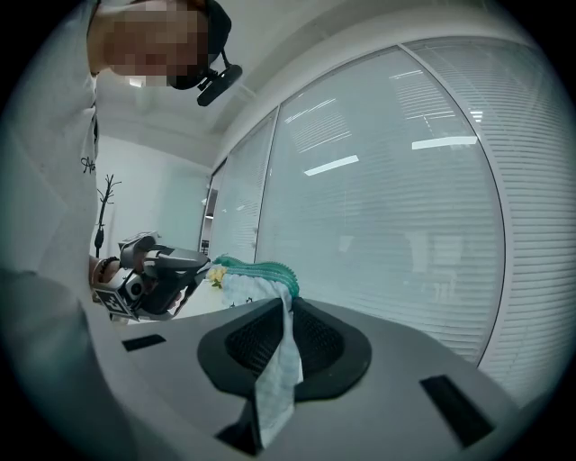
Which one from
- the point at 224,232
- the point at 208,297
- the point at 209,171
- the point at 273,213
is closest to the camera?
the point at 208,297

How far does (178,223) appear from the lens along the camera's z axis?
6.518ft

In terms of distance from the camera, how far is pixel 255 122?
1259 mm

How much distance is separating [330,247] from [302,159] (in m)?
0.490

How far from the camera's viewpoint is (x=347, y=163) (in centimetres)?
50.1

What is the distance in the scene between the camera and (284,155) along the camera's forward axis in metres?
0.802

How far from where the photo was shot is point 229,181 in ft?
4.730

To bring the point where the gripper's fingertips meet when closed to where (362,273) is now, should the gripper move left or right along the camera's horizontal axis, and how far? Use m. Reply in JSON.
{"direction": "right", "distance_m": 0.252}

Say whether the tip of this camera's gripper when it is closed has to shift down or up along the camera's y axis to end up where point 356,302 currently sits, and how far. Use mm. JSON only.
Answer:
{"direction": "down", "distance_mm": 194}

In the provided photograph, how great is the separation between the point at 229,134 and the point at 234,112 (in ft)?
1.855

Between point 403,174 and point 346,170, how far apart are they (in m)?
0.216

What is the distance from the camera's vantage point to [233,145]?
63.82 inches

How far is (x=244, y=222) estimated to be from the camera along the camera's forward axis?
1.008 m

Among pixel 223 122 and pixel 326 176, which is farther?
pixel 223 122

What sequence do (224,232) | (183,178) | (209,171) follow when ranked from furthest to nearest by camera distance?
(209,171) > (183,178) > (224,232)

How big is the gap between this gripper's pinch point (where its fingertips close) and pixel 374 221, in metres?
0.429

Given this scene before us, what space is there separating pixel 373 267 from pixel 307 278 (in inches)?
10.83

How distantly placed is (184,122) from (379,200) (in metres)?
3.544

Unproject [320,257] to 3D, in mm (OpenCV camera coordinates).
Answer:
(127, 108, 539)

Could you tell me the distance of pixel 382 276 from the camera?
368 mm

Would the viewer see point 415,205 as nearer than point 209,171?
Yes

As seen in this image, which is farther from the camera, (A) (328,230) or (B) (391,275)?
(A) (328,230)

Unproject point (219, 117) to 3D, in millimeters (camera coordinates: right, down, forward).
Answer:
(-1382, -2243, 2032)

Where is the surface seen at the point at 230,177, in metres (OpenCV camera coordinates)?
(-0.681, -0.624, 1.452)

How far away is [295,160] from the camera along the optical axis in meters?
0.724

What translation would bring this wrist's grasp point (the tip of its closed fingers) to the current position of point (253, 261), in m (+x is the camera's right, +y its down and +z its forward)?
(-0.221, 0.138, 0.729)

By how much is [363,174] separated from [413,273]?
0.377 m
